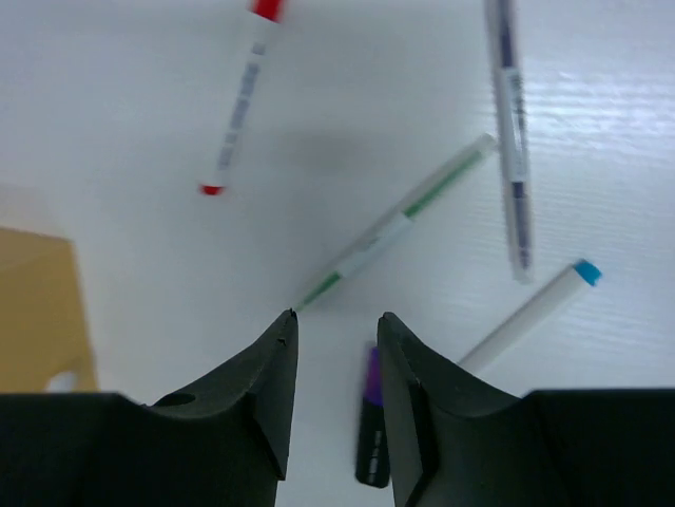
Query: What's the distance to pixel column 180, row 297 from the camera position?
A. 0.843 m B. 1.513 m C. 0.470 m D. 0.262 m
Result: D.
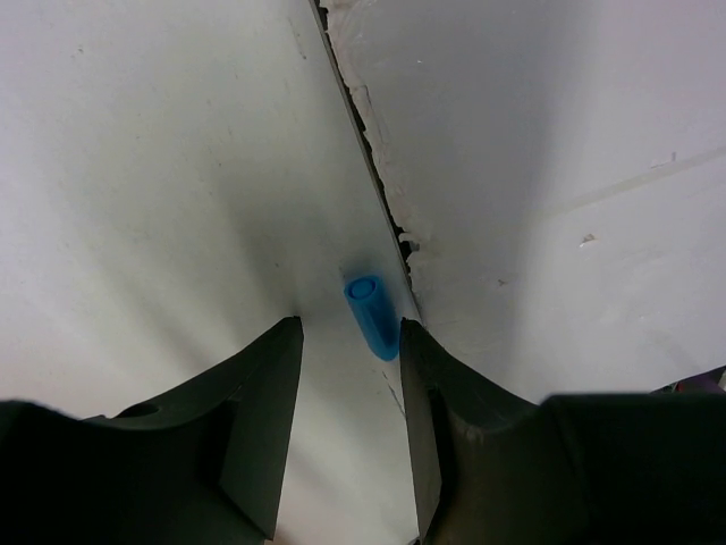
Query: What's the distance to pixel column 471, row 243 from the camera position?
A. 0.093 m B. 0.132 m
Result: B.
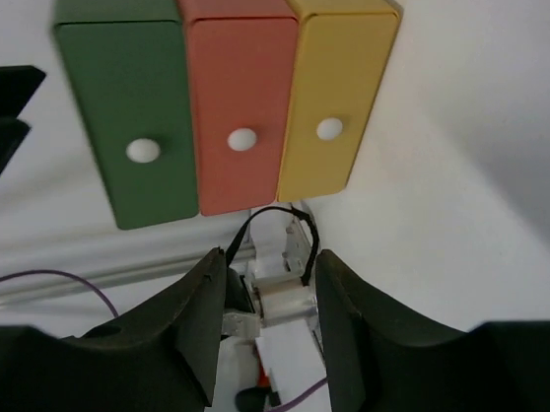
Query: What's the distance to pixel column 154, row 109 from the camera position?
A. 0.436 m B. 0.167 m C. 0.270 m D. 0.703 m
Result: C.
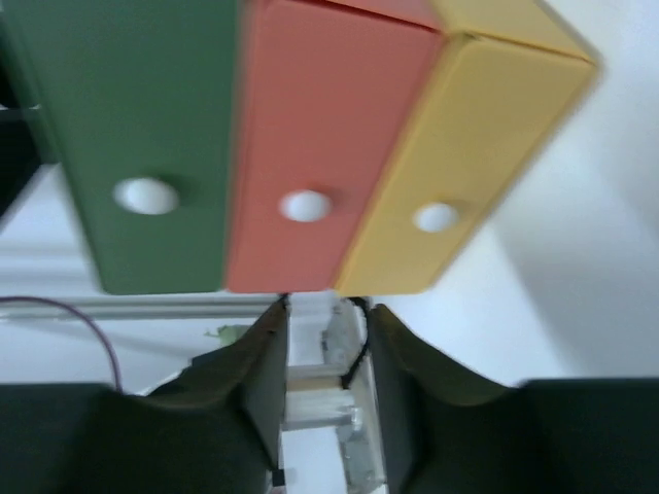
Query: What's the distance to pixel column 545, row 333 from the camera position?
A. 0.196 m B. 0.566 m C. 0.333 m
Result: A.
